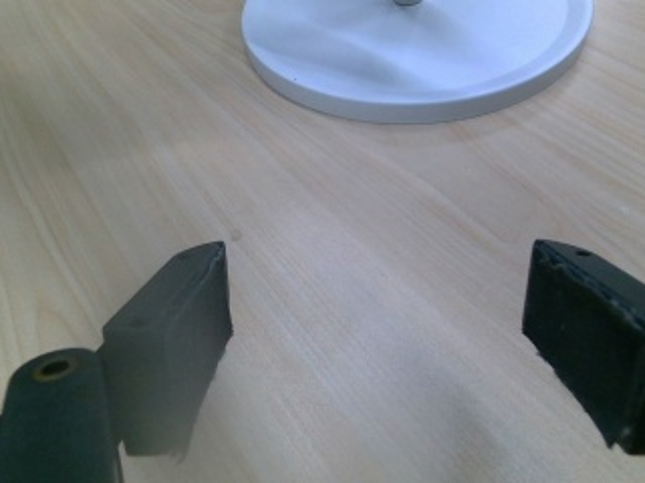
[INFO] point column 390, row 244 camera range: 7.0 in
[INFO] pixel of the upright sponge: no upright sponge in this image
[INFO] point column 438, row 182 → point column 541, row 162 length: 1.9 in
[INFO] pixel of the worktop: column 335, row 302
